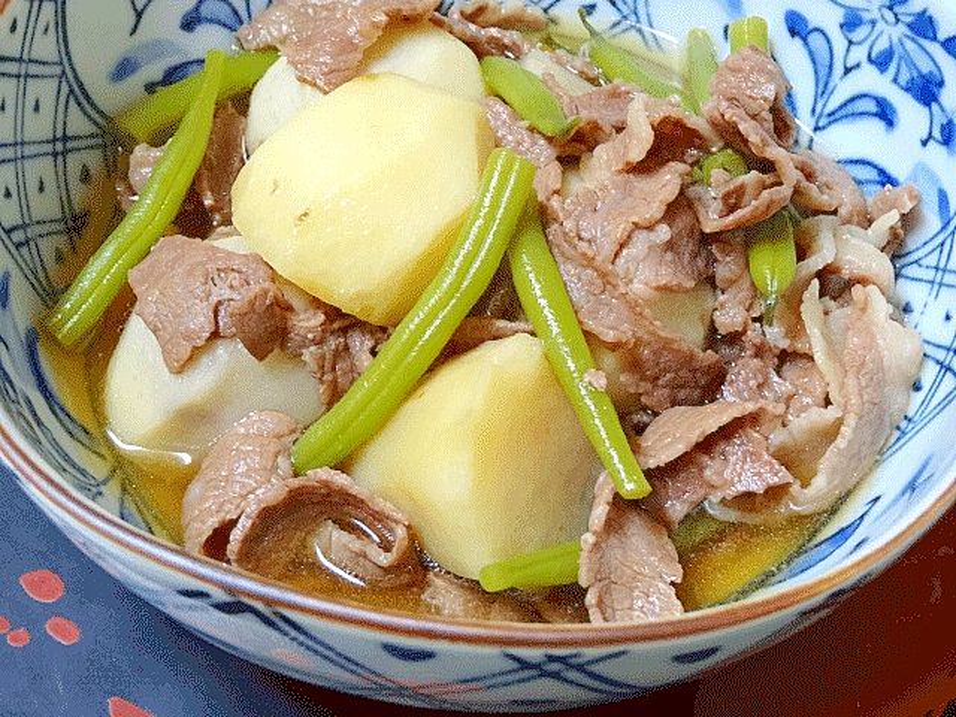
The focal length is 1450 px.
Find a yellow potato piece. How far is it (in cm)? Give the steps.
Pixel: (365, 193)
Edge pixels: (275, 268), (475, 103)
Apparent size = sqrt((475 - 275)**2 + (268 - 103)**2) = 259 px
Actual size ~ 3.9 cm
Depth = focal length * actual size / apparent size = 1450 * 3.9 / 259 = 21.8 cm
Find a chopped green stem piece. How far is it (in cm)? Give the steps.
Pixel: (424, 318)
Edge pixels: (305, 471), (532, 166)
Apparent size = sqrt((532 - 305)**2 + (471 - 166)**2) = 380 px
Actual size ~ 5.6 cm
Depth = focal length * actual size / apparent size = 1450 * 5.6 / 380 = 21.4 cm
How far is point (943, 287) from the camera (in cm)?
23.8
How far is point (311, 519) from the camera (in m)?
0.213
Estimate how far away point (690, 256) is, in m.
0.225
